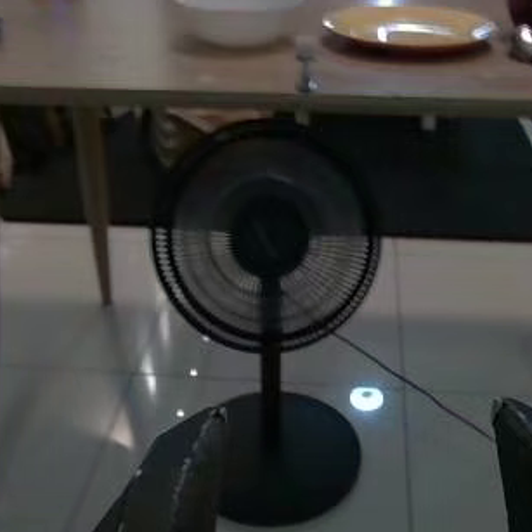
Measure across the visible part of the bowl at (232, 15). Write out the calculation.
Actual size ≈ 12.4 cm
Endpoints: (184, 15), (293, 15)
Size in pixels = 293 - 184 = 109 px
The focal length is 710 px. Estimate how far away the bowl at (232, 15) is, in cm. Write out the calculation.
Depth = focal length × actual size / size in pixels = 710 × 12.4 / 109 = 80.8 cm
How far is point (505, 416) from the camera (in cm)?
10.8
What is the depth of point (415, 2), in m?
1.033
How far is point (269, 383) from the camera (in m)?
1.097
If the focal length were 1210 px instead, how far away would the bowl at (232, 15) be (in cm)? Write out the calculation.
Depth = focal length × actual size / size in pixels = 1210 × 12.4 / 109 = 137.7 cm
